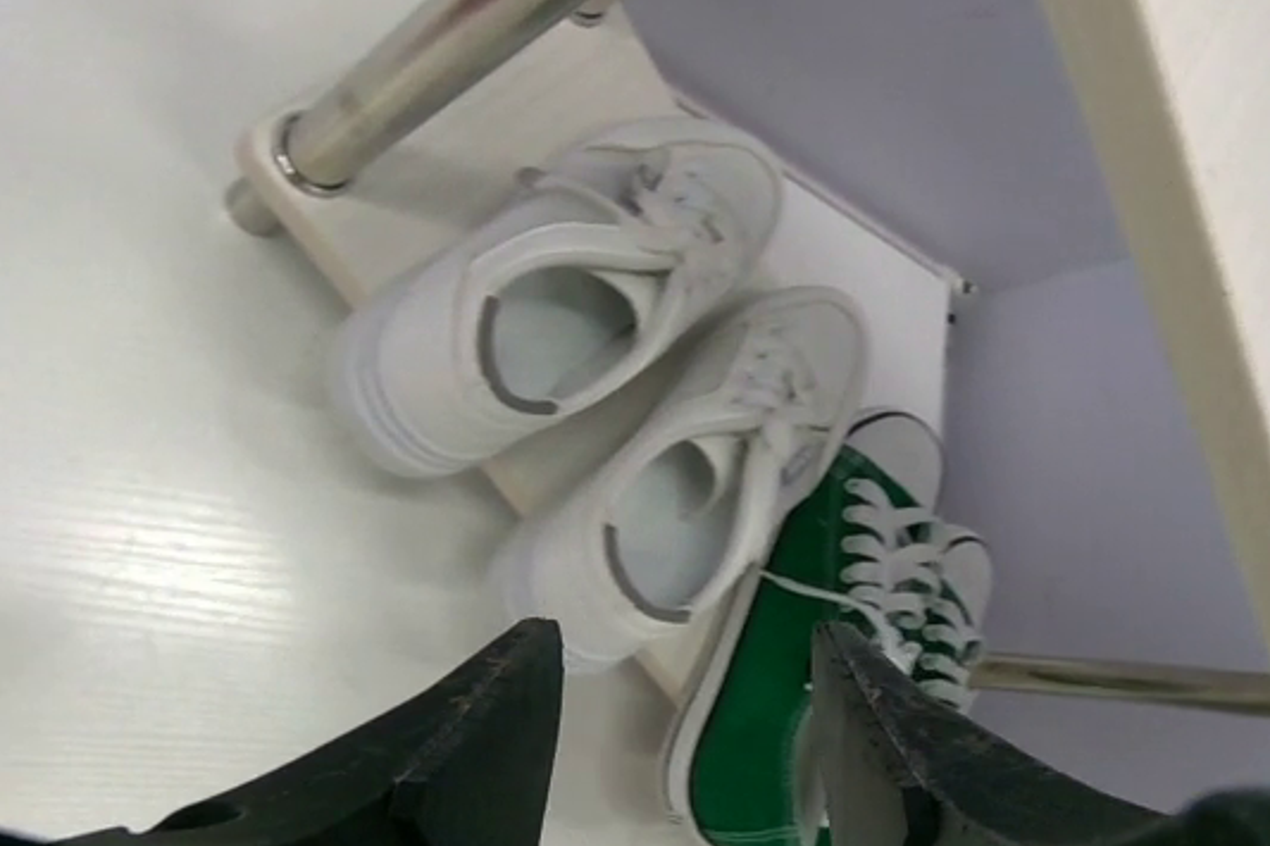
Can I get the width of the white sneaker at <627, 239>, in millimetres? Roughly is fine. 75 millimeters.
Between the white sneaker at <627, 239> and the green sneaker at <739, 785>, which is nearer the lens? The white sneaker.
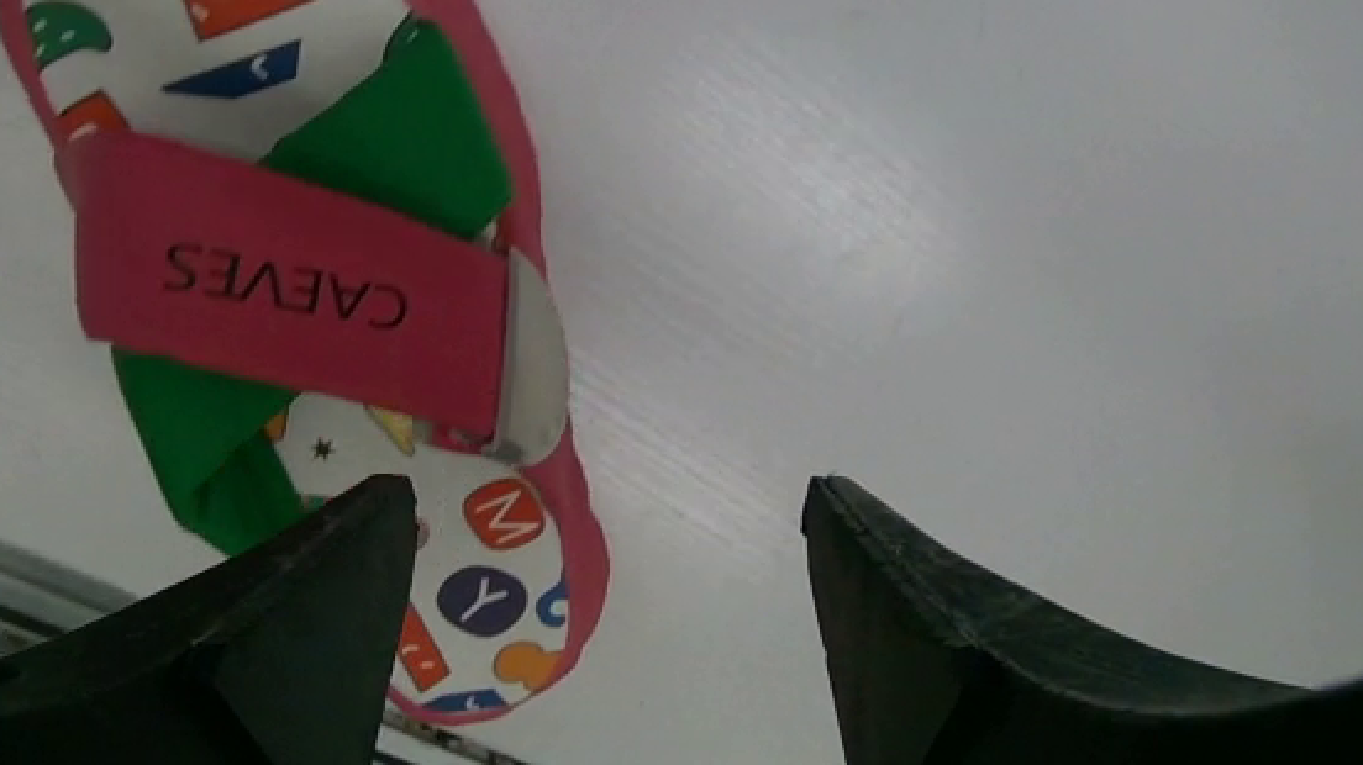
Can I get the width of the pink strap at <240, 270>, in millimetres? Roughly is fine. 41 millimeters.
